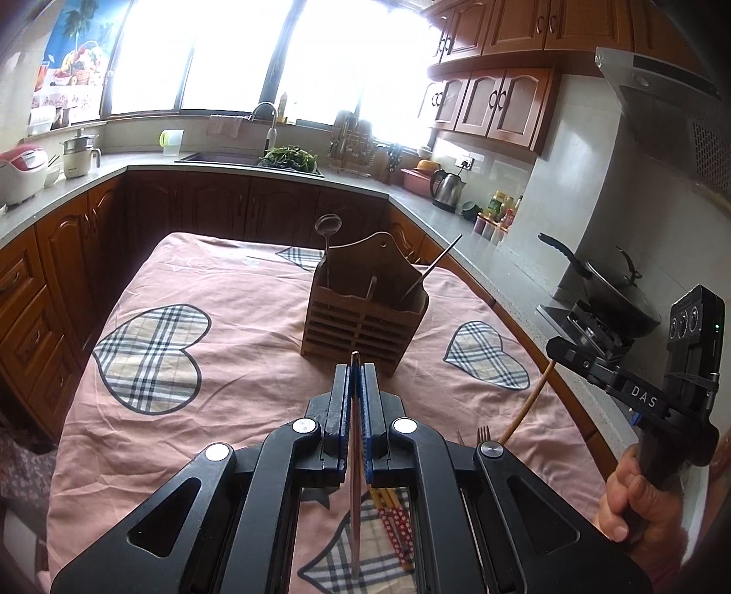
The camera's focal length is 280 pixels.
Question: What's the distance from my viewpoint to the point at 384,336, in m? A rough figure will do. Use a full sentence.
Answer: Looking through the camera, the point at 384,336 is about 0.37 m away.

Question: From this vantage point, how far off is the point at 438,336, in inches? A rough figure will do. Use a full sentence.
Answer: Measured from the camera, the point at 438,336 is 21 in away.

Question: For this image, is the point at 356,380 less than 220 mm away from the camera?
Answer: yes

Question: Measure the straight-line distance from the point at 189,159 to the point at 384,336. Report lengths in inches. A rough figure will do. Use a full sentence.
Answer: From the point at 189,159 to the point at 384,336 it is 59 in.

